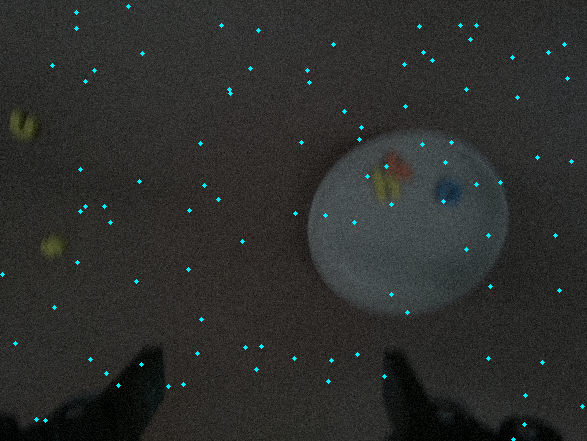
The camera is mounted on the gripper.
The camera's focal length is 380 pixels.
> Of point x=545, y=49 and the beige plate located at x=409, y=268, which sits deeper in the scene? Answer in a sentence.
As for point x=545, y=49 and the beige plate located at x=409, y=268, the farther away is the beige plate located at x=409, y=268.
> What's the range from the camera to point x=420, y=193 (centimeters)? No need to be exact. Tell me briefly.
The image puts point x=420, y=193 at a depth of 38 cm.
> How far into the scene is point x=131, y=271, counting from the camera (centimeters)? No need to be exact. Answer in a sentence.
Seen from the camera, point x=131, y=271 lies at a depth of 45 cm.
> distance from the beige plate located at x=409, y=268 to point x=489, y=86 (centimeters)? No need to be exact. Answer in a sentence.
distance from the beige plate located at x=409, y=268 to point x=489, y=86 is roughly 20 cm
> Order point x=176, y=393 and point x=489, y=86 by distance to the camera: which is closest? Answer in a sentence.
Comparing point x=176, y=393 with point x=489, y=86, the nearer to the camera is point x=489, y=86.
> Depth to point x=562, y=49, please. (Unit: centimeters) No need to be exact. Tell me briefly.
Point x=562, y=49 lies at roughly 33 cm from the camera.
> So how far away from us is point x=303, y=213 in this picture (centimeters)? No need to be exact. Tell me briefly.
The distance between the lens and point x=303, y=213 is 41 cm.
